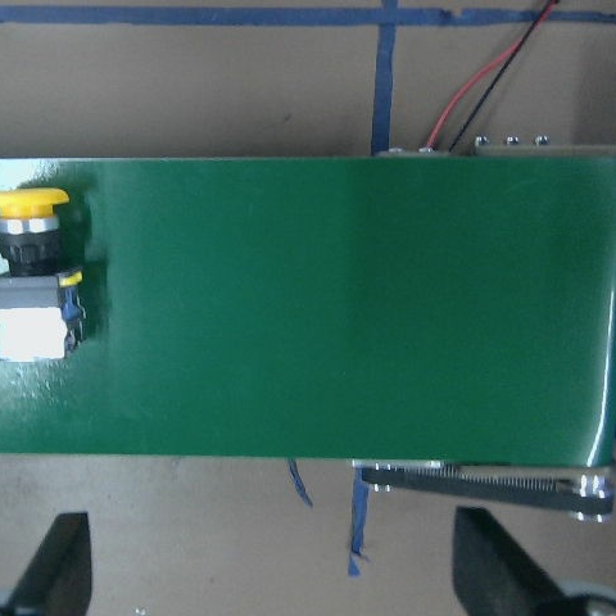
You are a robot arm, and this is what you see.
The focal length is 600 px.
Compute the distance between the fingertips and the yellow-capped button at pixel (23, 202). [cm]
About 18.9 cm
